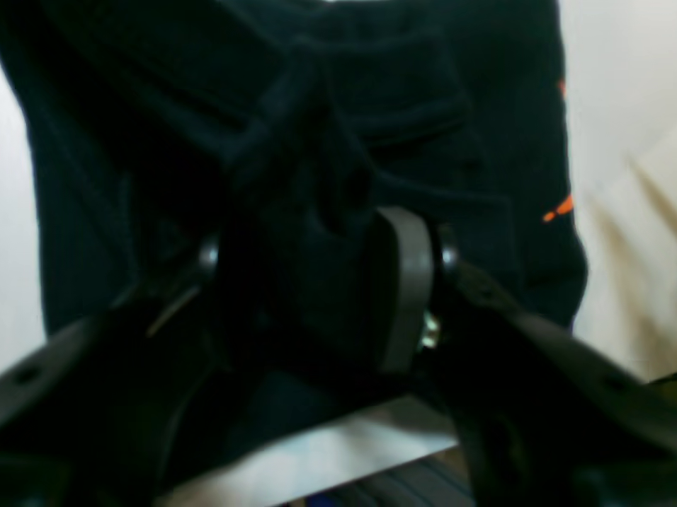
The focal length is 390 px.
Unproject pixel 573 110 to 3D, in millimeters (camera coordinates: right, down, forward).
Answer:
(167, -102, 283)

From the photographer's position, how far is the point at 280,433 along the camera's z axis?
0.168 m

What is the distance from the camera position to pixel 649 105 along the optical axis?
0.325 m

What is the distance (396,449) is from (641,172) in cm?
29.1

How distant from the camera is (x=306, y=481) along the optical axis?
17.4cm

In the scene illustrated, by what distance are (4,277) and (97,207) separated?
42mm

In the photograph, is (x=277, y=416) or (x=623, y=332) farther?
(x=623, y=332)

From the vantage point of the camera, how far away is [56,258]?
12.8 centimetres

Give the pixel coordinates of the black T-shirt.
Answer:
(351, 84)

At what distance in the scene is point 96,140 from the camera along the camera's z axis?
0.430 feet

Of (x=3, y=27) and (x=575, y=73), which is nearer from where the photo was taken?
(x=3, y=27)

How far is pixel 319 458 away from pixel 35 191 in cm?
16.1

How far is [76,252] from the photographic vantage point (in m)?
0.128

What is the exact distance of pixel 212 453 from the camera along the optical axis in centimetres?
15.7

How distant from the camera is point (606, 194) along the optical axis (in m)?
0.294

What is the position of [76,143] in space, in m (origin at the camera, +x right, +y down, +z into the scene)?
(-0.091, -0.038, 0.128)

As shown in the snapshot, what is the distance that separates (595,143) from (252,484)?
1.039 ft
